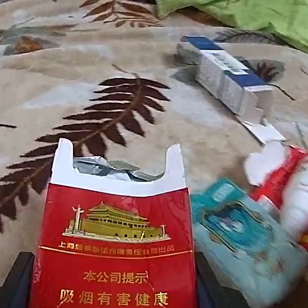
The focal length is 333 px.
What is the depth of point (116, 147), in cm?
23.4
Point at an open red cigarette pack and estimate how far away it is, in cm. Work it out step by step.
Position in the image: (113, 273)
Opposite edges: (37, 247), (194, 251)
Size in pixels = sqrt((194 - 37)**2 + (251 - 247)**2) = 157 px
Real size ~ 5.4 cm
Depth = focal length * real size / size in pixels = 333 * 5.4 / 157 = 11.5 cm
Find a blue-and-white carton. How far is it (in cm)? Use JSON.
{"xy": [226, 79], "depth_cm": 27.7}
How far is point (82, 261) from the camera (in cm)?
10.7
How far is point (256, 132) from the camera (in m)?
0.273
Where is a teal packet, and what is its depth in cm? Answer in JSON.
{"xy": [243, 246], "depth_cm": 15.9}
